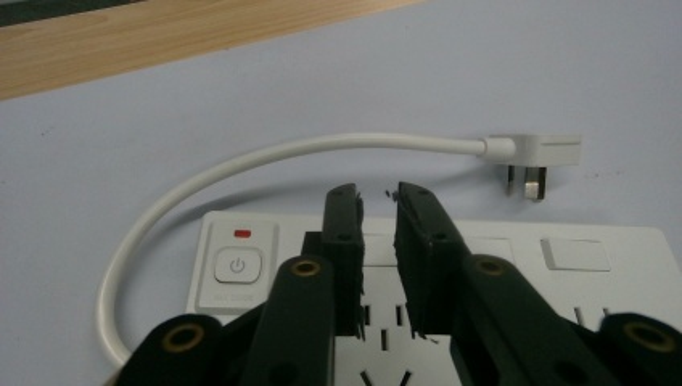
The power button at x=237, y=261: how wide?
(A) 18 millimetres
(B) 69 millimetres
(C) 135 millimetres
(D) 35 millimetres
Answer: (A) 18 millimetres
Who's farther from the camera here, the plug at x=547, y=150 or the power button at x=237, y=261?
(A) the plug
(B) the power button
Answer: (A) the plug
